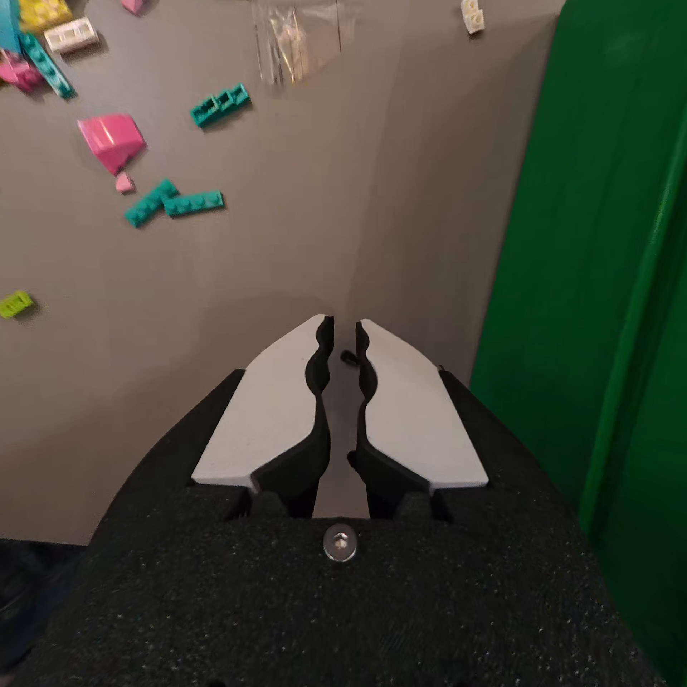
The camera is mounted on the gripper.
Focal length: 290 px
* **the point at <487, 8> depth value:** 162 mm.
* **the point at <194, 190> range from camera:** 164 mm.
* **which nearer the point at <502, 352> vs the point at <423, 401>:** The point at <423, 401>.
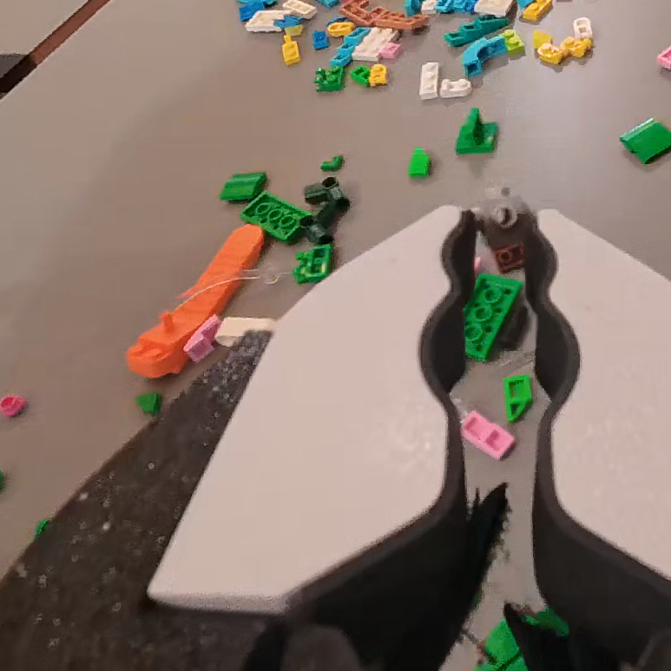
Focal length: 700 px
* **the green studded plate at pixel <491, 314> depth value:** 227 mm.
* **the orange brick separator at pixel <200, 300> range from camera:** 284 mm.
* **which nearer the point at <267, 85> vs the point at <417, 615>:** The point at <417, 615>.
